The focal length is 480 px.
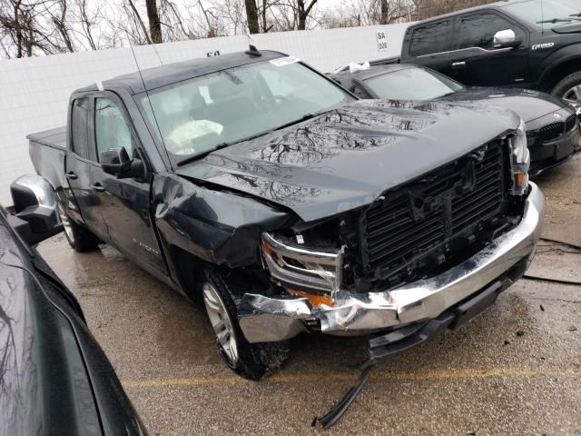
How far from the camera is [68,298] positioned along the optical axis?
1846mm

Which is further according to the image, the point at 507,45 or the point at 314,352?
the point at 507,45

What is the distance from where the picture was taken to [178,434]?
2.64m

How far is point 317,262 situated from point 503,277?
1128mm

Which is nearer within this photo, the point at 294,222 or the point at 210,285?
the point at 294,222

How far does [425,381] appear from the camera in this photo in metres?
2.64

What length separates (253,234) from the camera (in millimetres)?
2223

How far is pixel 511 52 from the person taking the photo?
6.70m

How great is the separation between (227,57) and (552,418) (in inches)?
131

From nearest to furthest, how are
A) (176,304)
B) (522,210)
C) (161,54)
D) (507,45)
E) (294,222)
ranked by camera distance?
(294,222)
(522,210)
(176,304)
(507,45)
(161,54)

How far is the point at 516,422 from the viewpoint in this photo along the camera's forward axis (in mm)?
2266

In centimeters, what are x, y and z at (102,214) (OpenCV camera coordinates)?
(-163, -3, 413)

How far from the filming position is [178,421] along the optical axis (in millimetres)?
2748

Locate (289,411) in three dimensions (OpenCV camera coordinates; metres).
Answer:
(-0.01, 1.06, 2.61)

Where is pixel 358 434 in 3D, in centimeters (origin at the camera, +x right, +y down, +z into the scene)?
(34, 108, 237)

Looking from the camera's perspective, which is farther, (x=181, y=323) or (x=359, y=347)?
(x=181, y=323)

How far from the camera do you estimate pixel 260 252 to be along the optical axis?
2.28 m

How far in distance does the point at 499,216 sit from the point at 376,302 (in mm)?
1147

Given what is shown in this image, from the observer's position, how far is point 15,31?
17.1 m

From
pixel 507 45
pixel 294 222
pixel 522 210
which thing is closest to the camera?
pixel 294 222

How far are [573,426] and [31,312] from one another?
2.32m

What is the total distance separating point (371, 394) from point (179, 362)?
1.38 meters

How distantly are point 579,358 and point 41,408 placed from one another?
2.64 m
